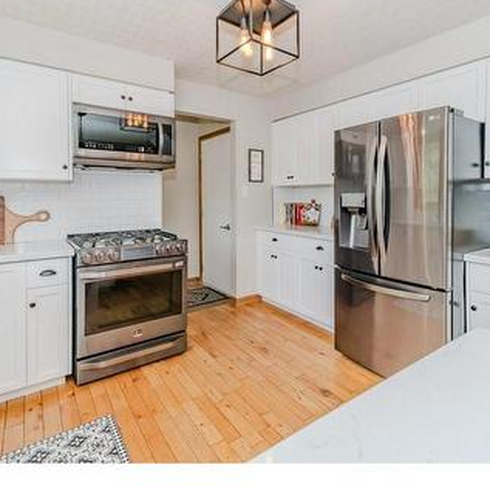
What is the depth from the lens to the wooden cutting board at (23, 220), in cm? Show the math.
Edge pixels: (4, 218), (50, 218)
True size parallel to the image plane ≈ 33.8 cm
Size in pixels = 50 - 4 = 46 px
Focal length ≈ 350 px
Distance = focal length · true size / size in pixels = 350 · 33.8 / 46 = 257.2 cm
